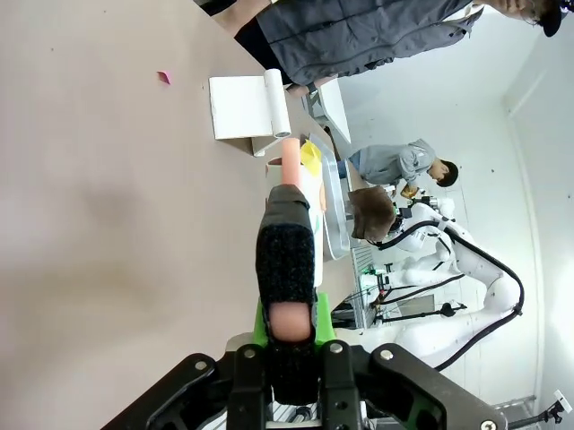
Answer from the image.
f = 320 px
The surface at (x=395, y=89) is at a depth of 3.312 metres.
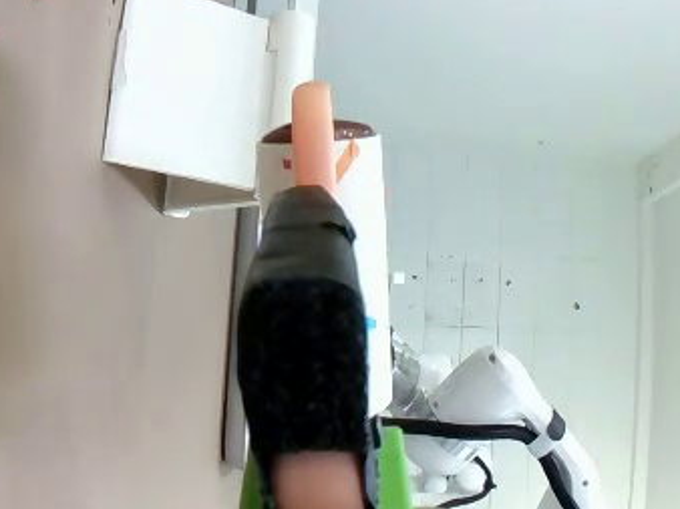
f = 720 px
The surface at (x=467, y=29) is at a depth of 3.108 metres.
